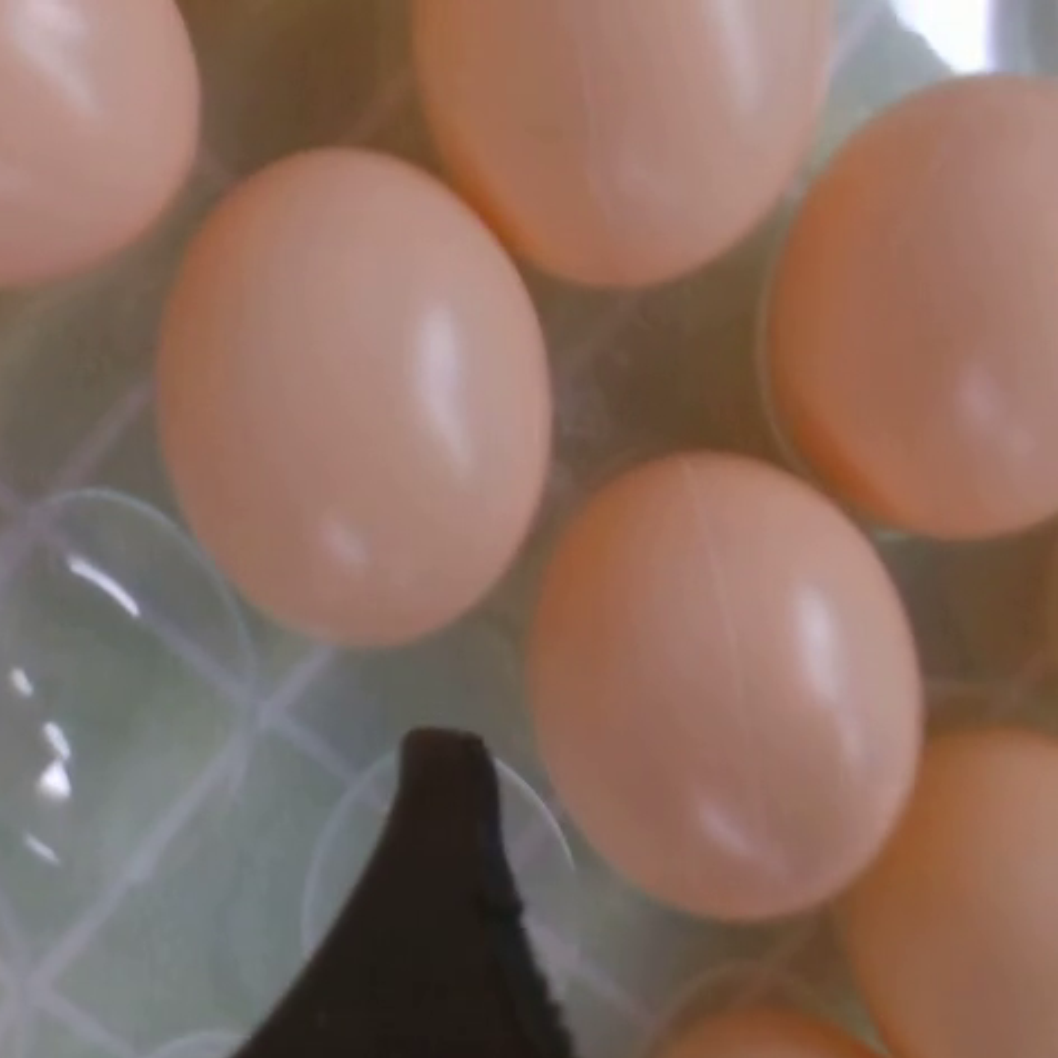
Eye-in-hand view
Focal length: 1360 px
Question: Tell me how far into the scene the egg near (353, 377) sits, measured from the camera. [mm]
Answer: About 143 millimetres

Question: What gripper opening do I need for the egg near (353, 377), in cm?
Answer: About 4 centimetres

